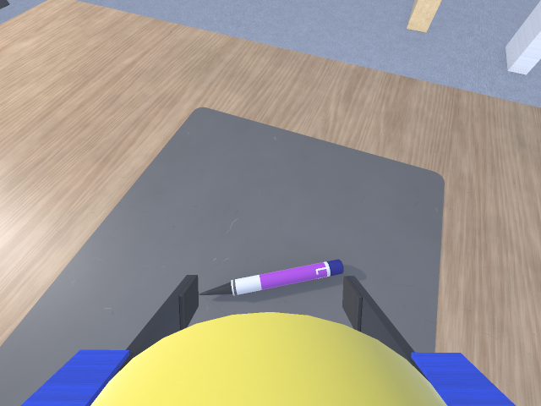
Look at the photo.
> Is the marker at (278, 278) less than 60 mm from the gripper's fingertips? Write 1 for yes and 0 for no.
0
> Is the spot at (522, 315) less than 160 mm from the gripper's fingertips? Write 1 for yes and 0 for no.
0
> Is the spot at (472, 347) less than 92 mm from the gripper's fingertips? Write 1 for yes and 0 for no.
0
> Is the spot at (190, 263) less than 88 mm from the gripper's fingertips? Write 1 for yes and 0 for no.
0
